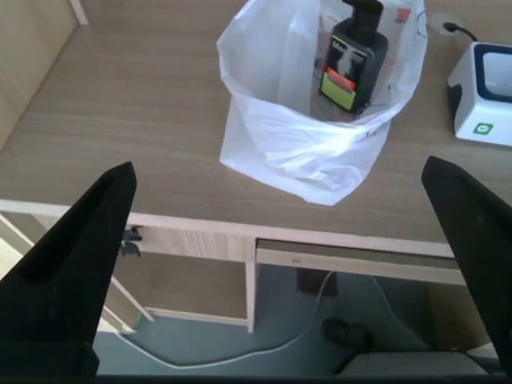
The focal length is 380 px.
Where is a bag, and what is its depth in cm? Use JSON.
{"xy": [316, 103], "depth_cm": 47.8}
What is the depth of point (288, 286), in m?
1.045
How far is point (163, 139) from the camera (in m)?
0.451
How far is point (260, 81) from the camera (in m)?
0.463
